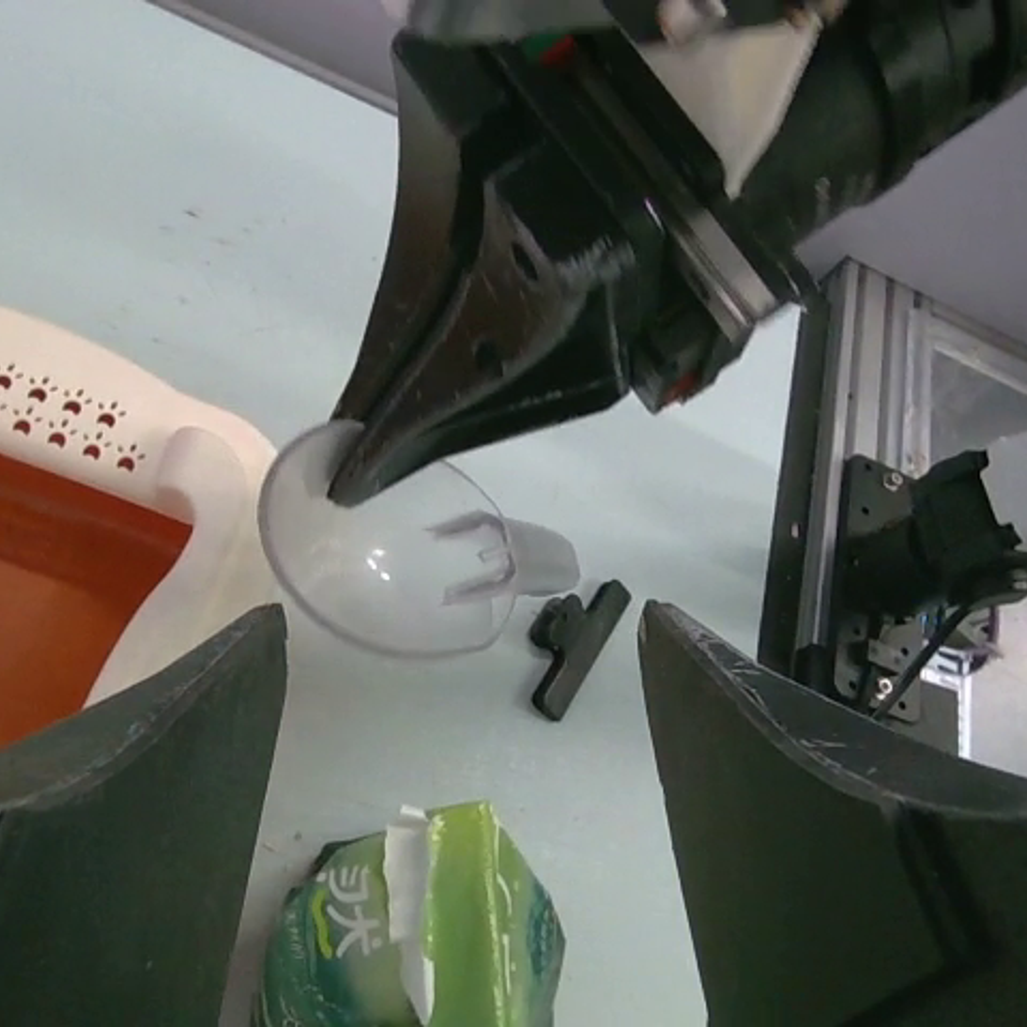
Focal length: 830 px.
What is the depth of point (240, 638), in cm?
12.6
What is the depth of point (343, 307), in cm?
57.6
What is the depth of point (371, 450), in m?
0.194
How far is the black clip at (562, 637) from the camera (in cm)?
54.5
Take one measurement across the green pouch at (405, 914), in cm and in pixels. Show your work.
True span ≈ 11.0 cm
Edge pixels: (283, 914), (555, 914)
Span in the image = 555 - 283 = 272 px
